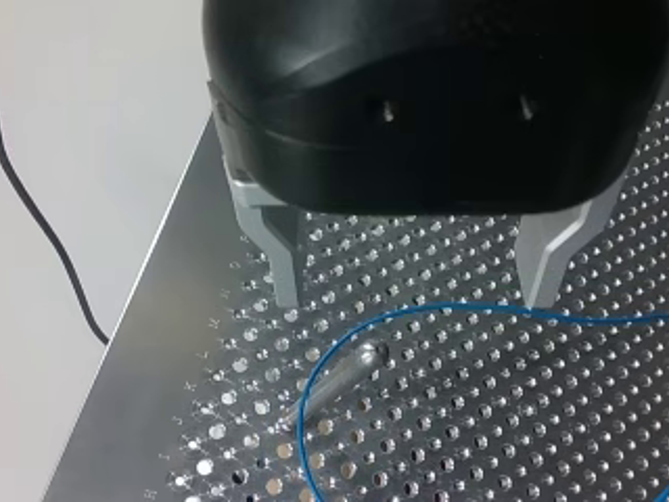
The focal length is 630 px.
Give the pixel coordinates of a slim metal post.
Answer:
(339,371)

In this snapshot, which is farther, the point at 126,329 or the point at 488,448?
the point at 488,448

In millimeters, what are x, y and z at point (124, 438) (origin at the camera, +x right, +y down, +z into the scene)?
(-114, 102, 349)

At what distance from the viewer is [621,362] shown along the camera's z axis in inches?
17.70

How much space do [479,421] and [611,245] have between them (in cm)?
18.9

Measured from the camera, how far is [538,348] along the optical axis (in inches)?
17.20

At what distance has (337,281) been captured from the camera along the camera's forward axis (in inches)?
16.41

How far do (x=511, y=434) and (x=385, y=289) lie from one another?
125mm

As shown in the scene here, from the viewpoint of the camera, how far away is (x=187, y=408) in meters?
0.363

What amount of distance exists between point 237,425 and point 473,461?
149 millimetres

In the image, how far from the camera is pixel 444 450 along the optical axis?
391 millimetres

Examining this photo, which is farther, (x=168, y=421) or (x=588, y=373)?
(x=588, y=373)

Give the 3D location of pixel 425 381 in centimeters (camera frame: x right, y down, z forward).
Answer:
(5.9, 8.4, 40.6)

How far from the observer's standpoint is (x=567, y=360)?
439 millimetres

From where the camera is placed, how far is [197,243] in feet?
1.320

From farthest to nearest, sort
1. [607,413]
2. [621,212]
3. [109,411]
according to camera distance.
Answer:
[621,212]
[607,413]
[109,411]

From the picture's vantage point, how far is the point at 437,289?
435 mm
